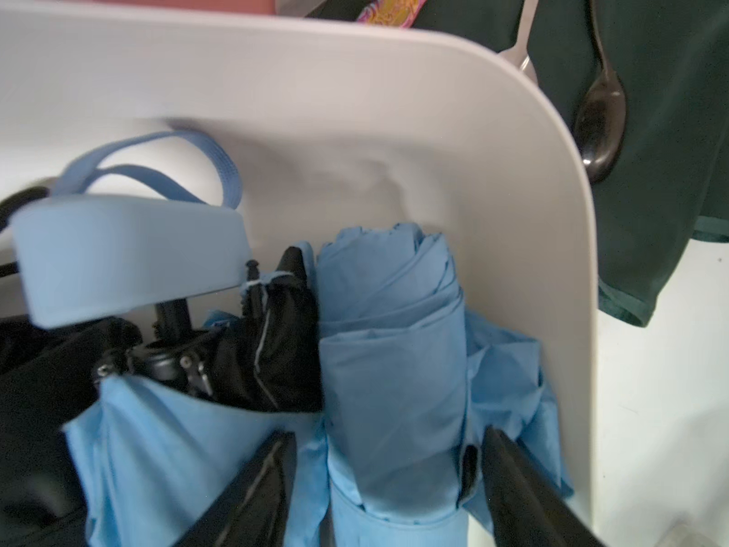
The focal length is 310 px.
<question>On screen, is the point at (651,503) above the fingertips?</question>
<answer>No.</answer>
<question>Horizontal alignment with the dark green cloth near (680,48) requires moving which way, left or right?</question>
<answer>Right.</answer>
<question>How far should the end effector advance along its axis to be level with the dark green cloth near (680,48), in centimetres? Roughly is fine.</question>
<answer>16 cm.</answer>
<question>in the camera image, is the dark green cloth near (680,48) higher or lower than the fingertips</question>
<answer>Higher.</answer>
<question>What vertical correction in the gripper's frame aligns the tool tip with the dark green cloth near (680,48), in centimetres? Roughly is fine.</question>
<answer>Up: 12 cm.</answer>
